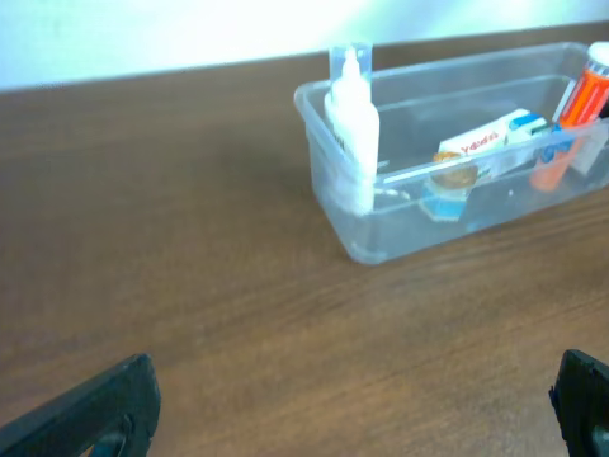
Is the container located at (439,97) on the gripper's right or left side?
Right, that's it.

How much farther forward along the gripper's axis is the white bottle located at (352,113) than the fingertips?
24cm along the approach axis.

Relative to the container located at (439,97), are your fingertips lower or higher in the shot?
In the shot, the fingertips appear lower than the container located at (439,97).

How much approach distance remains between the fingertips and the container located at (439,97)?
Approx. 34cm.

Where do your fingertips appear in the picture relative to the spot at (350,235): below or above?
The fingertips appear below the spot at (350,235) in the picture.

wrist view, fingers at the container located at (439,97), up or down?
Up, in the image.

